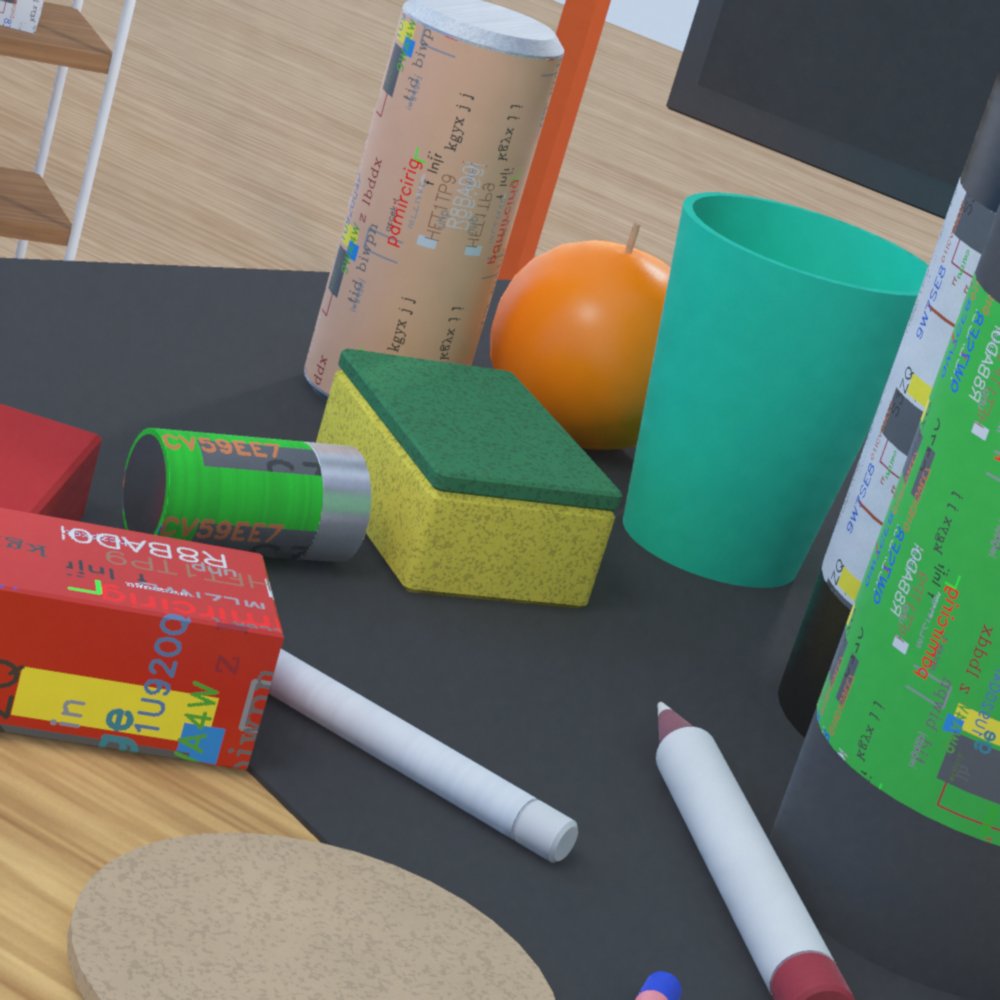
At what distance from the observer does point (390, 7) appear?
523.0 cm

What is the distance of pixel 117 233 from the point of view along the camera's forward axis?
341.5 cm

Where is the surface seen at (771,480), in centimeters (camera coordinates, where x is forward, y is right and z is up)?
(81.1, 8.2, 0.6)

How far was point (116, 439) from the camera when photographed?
796mm

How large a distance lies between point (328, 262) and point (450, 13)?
273.9 centimetres

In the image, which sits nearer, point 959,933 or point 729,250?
point 959,933

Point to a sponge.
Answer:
(471, 481)

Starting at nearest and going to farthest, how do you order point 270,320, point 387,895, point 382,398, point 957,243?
point 387,895 → point 957,243 → point 382,398 → point 270,320

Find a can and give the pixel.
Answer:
(436,185)

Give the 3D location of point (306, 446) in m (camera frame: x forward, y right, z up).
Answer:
(0.740, -0.054, 0.015)

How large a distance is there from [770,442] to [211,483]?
18.2 centimetres

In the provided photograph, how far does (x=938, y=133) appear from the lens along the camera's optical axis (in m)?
0.882

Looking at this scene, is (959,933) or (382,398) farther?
(382,398)

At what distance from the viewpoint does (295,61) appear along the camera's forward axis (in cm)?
457.7

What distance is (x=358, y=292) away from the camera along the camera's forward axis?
2.809 ft

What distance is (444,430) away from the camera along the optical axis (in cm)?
76.9

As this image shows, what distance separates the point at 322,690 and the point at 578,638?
0.119 meters

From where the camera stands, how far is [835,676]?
0.642 meters

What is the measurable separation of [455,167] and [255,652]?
26.4 cm
